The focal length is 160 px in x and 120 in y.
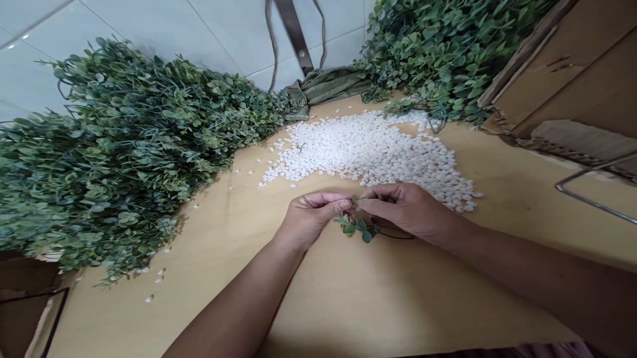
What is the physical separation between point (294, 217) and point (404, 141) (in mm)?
246

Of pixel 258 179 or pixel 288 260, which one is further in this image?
pixel 258 179

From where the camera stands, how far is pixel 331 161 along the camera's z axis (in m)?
0.287

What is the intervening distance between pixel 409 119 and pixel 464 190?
7.66 inches

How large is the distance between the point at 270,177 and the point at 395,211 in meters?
0.244

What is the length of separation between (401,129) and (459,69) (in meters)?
0.134

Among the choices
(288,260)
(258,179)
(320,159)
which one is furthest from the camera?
(258,179)

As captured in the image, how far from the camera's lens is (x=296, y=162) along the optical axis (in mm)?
317

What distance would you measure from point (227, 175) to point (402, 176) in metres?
0.381

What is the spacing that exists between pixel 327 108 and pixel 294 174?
0.863ft

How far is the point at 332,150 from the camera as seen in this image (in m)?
0.301

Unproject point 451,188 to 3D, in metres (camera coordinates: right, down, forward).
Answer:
(0.181, 0.015, 0.204)

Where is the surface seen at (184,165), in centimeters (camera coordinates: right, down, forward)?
(-30.3, -4.3, 36.8)

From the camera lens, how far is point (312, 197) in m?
0.200

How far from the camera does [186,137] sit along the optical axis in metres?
0.334

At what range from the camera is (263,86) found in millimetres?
416

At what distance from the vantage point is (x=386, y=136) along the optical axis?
0.942ft

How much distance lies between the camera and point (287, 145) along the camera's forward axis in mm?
362

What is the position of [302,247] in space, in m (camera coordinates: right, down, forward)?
(-0.013, 0.104, 0.182)

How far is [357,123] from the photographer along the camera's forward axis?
0.321 metres

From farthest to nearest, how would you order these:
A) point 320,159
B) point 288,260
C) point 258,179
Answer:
point 258,179, point 320,159, point 288,260

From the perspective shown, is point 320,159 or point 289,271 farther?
point 320,159
